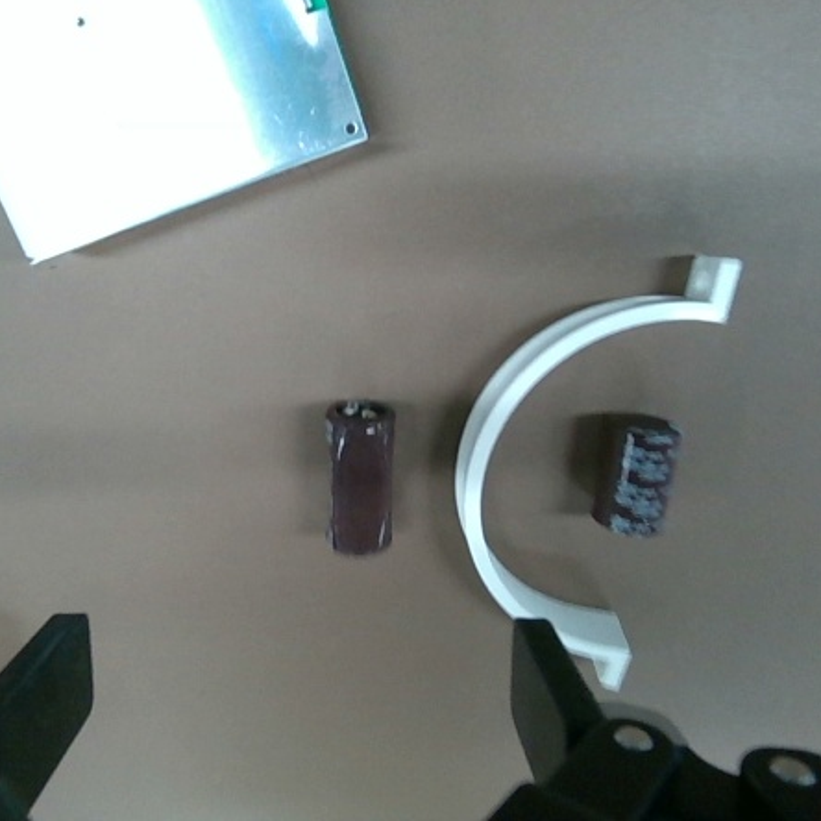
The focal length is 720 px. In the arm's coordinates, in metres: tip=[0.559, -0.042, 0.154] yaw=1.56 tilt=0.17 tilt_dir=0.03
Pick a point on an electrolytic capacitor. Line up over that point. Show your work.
Electrolytic capacitor: at (359, 424)
Spot straight below the gripper: (319, 433)
Error right in the picture ≈ 0.017 m
Error up in the picture ≈ 0.012 m
Picture right, in the arm's axes = (cos(yaw), sin(yaw)) = (cos(1.56), sin(1.56)) = (0.011, 1.000)
Picture up, in the arm's axes = (-sin(yaw), cos(yaw)) = (-1.000, 0.011)
Move = error right · picture right + error up · picture up = 0.017 · (0.011, 1.000) + 0.012 · (-1.000, 0.011) = (-0.012, 0.017) m
Goal = tip + move = (0.559, -0.042) + (-0.012, 0.017) = (0.547, -0.025) m
Length of the move = √((-0.012)² + 0.017²) = 0.021 m
Already lined up (within 0.02 m)? 0.021 ≥ 0.02, so no
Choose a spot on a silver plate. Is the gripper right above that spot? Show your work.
Silver plate: at (137, 76)
Spot straight below the gripper: (319, 433)
Error right in the picture ≈ -0.056 m
Error up in the picture ≈ 0.141 m
Picture right, in the arm's axes = (cos(yaw), sin(yaw)) = (cos(1.56), sin(1.56)) = (0.011, 1.000)
Picture up, in the arm's axes = (-sin(yaw), cos(yaw)) = (-1.000, 0.011)
Move = error right · picture right + error up · picture up = -0.056 · (0.011, 1.000) + 0.141 · (-1.000, 0.011) = (-0.142, -0.054) m
Goal = tip + move = (0.559, -0.042) + (-0.142, -0.054) = (0.417, -0.096) m
Length of the move = √((-0.142)² + (-0.054)²) = 0.152 m
Lined up (within 0.02 m)? 0.152 ≥ 0.02, so no
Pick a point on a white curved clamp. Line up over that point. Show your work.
White curved clamp: at (588, 631)
Spot straight below the gripper: (319, 433)
Error right in the picture ≈ 0.120 m
Error up in the picture ≈ -0.094 m
Picture right, in the arm's axes = (cos(yaw), sin(yaw)) = (cos(1.56), sin(1.56)) = (0.011, 1.000)
Picture up, in the arm's axes = (-sin(yaw), cos(yaw)) = (-1.000, 0.011)
Move = error right · picture right + error up · picture up = 0.120 · (0.011, 1.000) + (-0.094) · (-1.000, 0.011) = (0.095, 0.119) m
Goal = tip + move = (0.559, -0.042) + (0.095, 0.119) = (0.654, 0.077) m
Length of the move = √(0.095² + 0.119²) = 0.152 m
Already lined up (within 0.02 m)? 0.152 ≥ 0.02, so no
